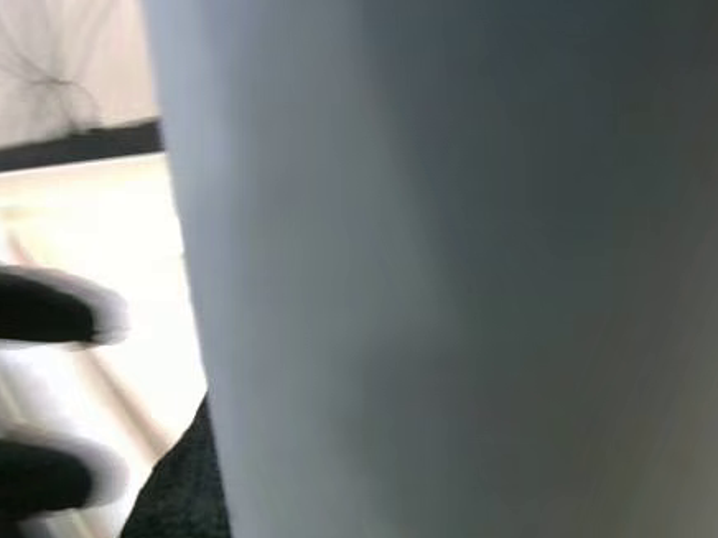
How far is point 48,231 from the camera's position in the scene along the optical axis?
37.2 cm

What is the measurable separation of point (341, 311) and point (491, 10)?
0.073 feet

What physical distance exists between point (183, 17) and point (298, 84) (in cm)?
1.0

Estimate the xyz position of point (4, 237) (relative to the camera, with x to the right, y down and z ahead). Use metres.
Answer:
(-0.185, -0.017, 0.347)

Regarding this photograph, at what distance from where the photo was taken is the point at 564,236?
4.3 cm

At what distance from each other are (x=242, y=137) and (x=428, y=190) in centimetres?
1.4

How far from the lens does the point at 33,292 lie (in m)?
0.229

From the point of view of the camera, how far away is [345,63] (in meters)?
0.041

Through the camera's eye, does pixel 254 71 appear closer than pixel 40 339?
Yes

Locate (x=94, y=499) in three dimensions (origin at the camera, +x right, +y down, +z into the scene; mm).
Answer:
(-73, 64, 183)

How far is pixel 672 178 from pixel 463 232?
0.013m

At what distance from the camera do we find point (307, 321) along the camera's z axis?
0.049m

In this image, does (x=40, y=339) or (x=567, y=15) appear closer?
(x=567, y=15)

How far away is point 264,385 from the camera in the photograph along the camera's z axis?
0.054m

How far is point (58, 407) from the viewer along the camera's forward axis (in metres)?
0.247

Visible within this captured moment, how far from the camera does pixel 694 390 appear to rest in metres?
0.048

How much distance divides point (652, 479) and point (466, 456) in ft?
0.048

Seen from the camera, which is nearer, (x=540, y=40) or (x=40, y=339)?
(x=540, y=40)

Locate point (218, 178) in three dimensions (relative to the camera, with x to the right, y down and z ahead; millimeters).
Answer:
(-10, -7, 49)

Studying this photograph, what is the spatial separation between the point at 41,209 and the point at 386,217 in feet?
1.300

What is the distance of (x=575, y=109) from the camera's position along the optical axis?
40 millimetres
